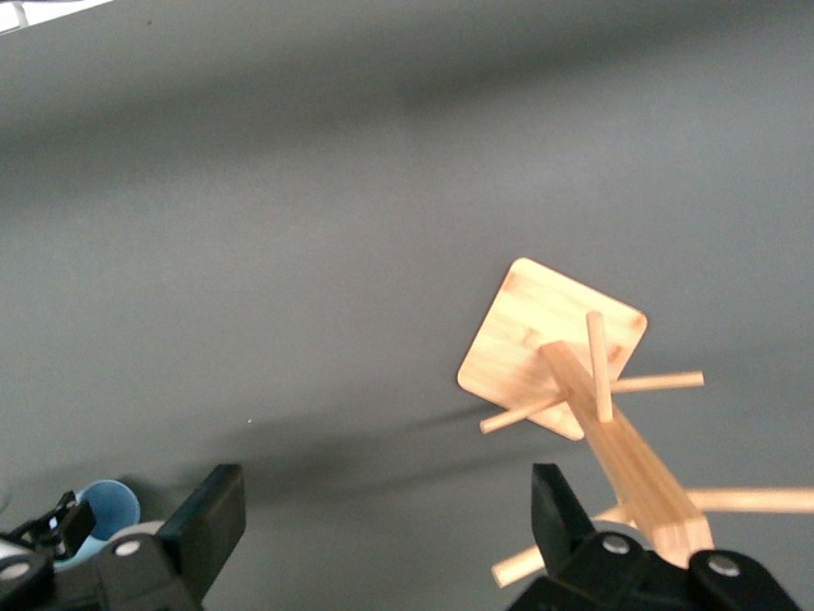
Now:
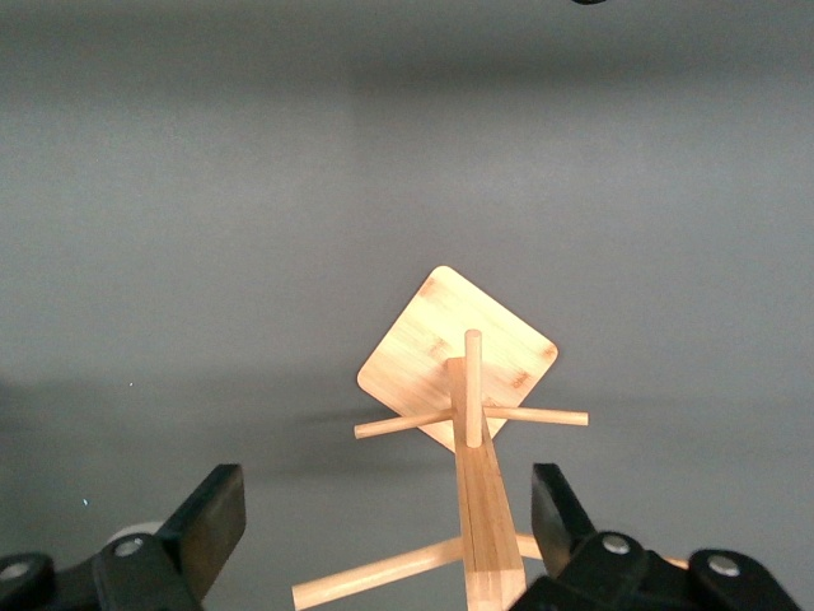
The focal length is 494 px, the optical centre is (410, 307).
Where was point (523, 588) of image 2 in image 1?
[709, 536]
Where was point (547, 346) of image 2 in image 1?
[635, 317]
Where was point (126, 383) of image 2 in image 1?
[245, 421]
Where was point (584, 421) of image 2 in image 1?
[700, 382]
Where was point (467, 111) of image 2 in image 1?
[517, 107]
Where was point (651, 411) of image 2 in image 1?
[753, 362]
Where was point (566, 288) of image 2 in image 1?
[644, 257]
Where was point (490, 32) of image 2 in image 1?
[526, 28]
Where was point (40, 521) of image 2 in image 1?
hidden
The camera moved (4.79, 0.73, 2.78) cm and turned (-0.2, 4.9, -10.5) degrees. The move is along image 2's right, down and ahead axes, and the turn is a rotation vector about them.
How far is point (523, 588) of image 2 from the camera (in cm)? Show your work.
Same point in image 1: (709, 536)
Lens distortion: small
Corrected for the turn = (709, 536) rotated by (0.2, -4.9, 10.5) degrees = (610, 569)
Shift in x = 610 - 523 = 87 px
Pixels from centre = 610 - 410 = 200 px
Depth = (focal length * move right - pixels from centre * move ahead) / shift = (494 * 4.79 - 200 * 2.78) / 87 = (2366.26 - 556) / 87 = 1810.26 / 87 = 20.8 cm
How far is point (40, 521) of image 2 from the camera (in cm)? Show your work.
Same point in image 1: hidden, so can't triangulate
Depth: about 59.0 cm
